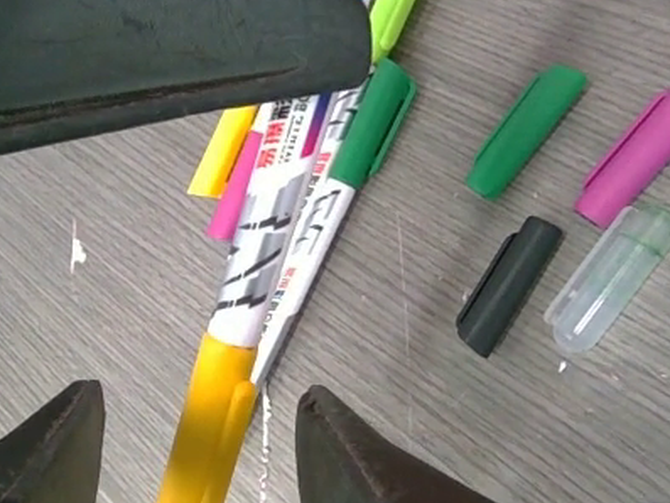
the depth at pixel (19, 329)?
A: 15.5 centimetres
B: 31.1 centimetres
B
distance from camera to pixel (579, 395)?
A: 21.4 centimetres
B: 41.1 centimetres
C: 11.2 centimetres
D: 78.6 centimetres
A
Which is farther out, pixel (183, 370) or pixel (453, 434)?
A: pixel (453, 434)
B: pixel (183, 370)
B
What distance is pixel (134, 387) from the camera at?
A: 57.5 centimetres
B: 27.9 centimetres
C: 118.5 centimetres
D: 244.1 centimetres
B
